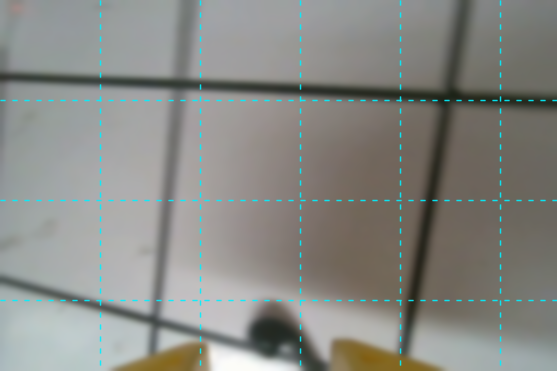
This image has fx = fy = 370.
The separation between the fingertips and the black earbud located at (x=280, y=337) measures 47mm.
